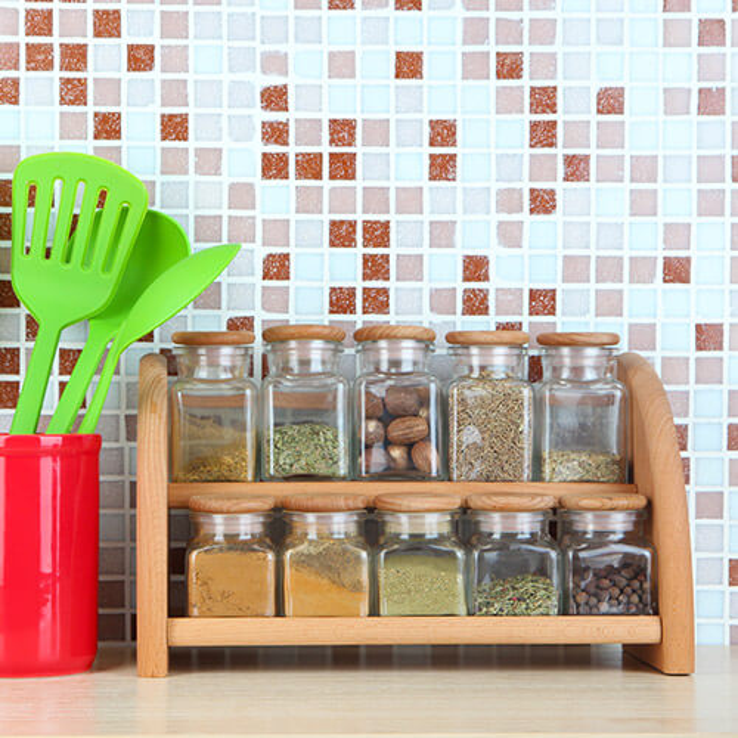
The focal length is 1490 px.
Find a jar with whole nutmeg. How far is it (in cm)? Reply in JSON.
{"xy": [397, 405], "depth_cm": 96.4}
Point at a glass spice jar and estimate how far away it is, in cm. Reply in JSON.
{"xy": [304, 405], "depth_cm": 96.6}
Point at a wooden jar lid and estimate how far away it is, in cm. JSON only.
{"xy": [325, 502], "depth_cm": 91.6}
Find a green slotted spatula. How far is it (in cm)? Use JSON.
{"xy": [67, 257], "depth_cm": 98.1}
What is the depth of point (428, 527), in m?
0.929
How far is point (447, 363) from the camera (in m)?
1.025
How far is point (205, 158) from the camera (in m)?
1.026
